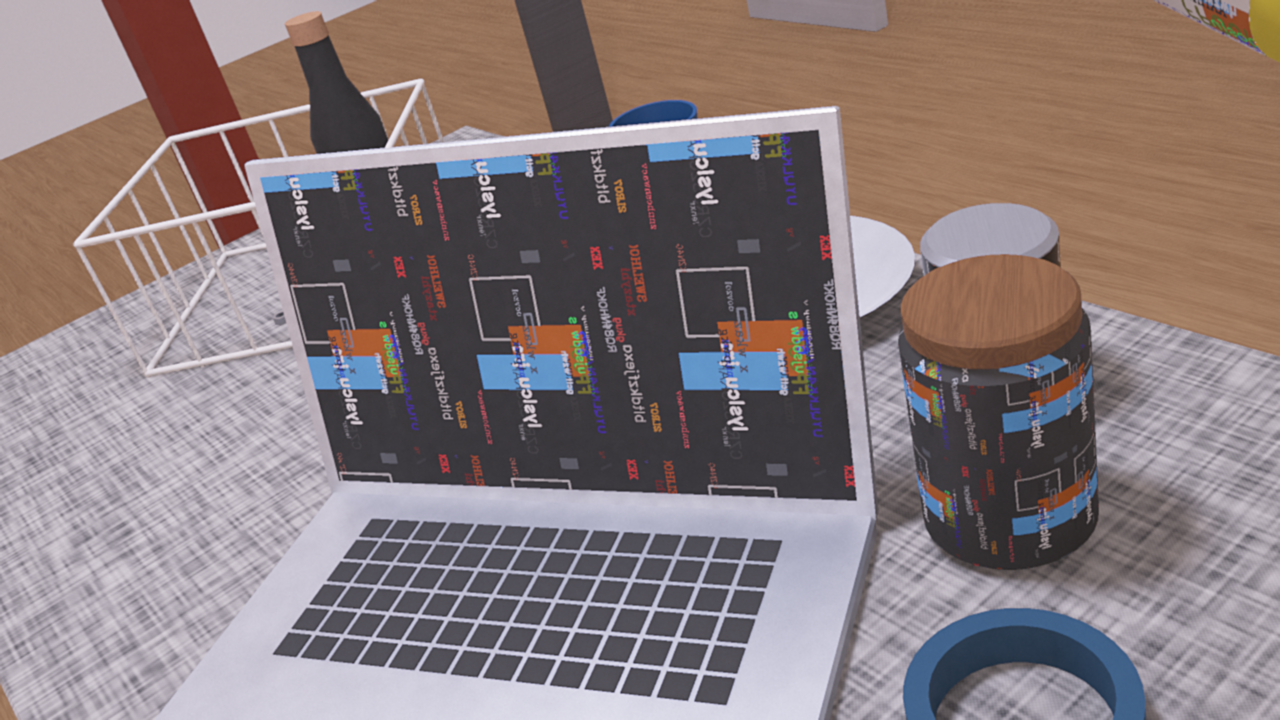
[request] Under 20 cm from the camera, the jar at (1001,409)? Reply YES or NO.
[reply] NO.
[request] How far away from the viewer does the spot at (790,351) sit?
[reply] 62.3 cm.
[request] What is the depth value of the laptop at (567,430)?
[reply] 69.3 cm.
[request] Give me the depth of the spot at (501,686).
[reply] 60.1 cm.
